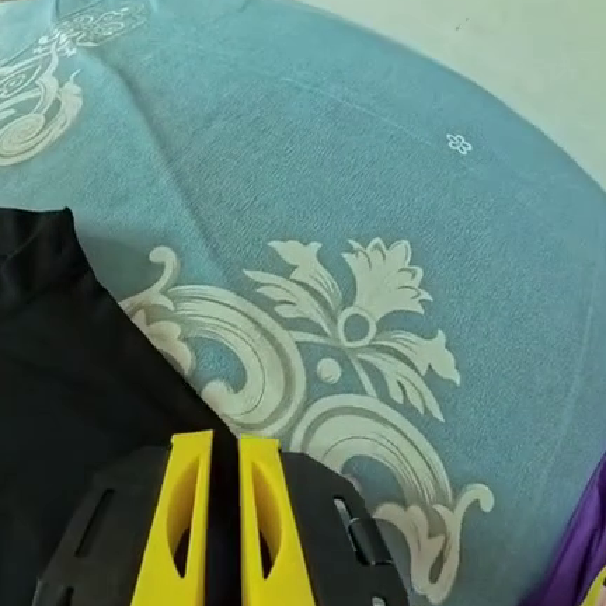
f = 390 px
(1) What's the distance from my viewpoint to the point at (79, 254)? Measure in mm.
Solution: 179
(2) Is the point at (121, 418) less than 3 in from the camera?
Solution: no
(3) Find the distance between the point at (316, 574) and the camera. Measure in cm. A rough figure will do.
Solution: 6
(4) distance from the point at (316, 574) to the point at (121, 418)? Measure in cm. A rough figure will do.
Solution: 12
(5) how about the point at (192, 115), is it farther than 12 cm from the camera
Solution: yes
